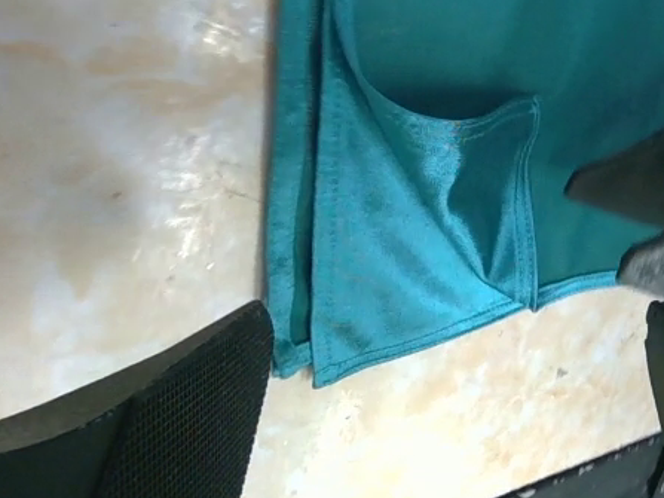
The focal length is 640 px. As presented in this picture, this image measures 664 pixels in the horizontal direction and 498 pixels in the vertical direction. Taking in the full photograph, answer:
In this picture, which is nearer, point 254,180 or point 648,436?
point 254,180

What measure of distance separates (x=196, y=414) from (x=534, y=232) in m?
0.193

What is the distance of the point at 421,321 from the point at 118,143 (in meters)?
0.130

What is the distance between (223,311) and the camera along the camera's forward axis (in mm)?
201

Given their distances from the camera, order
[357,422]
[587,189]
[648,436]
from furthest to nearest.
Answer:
[648,436]
[357,422]
[587,189]

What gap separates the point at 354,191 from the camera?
8.07 inches

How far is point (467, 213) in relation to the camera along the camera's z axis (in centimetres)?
23.7

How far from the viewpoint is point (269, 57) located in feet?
0.571

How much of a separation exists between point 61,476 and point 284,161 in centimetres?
12.3

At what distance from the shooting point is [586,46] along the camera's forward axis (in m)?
0.238

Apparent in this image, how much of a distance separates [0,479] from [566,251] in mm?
260

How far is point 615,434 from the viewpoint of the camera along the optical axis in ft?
1.368

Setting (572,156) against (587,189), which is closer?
(587,189)

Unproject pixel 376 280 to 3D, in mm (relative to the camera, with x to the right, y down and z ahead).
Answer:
(16, 11, 225)

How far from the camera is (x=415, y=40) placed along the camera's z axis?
0.639ft

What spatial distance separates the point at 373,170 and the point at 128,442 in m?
0.131

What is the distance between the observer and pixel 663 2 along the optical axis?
25.2 cm

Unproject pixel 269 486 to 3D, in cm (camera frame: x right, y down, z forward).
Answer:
(-2.2, 8.7, 24.4)

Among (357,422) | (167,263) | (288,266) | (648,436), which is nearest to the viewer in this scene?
(167,263)

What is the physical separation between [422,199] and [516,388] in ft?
0.467

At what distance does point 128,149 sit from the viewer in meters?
0.166

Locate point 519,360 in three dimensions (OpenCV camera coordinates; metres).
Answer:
(0.092, 0.055, 0.306)

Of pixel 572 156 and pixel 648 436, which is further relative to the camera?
pixel 648 436
